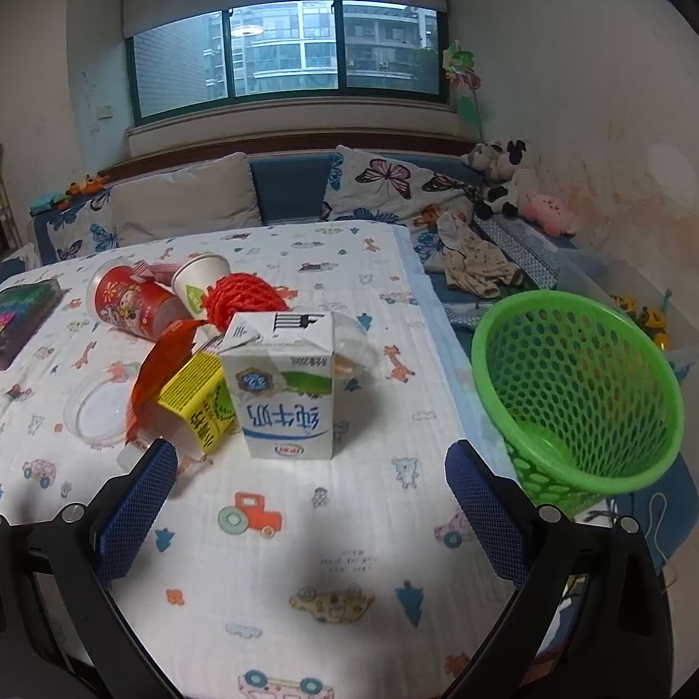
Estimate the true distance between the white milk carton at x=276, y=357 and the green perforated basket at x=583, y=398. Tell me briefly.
Somewhere around 17.8 inches.
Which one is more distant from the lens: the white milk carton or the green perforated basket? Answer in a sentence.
The green perforated basket is further.
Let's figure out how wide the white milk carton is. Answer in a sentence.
I'd put it at 2.5 inches.
